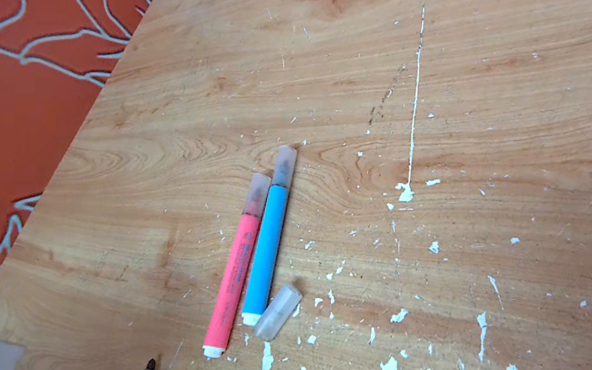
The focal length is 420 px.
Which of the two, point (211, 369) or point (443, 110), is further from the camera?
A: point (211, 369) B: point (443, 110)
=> A
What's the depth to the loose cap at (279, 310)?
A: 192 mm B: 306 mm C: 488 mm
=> B
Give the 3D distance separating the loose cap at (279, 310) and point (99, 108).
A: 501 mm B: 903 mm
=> A
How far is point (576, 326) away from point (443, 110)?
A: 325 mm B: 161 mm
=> B
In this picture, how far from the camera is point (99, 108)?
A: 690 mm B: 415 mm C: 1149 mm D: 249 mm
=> A
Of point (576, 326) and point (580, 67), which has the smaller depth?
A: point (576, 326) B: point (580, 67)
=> A
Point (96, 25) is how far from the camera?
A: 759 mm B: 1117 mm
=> A
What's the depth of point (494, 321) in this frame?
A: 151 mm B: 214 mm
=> B
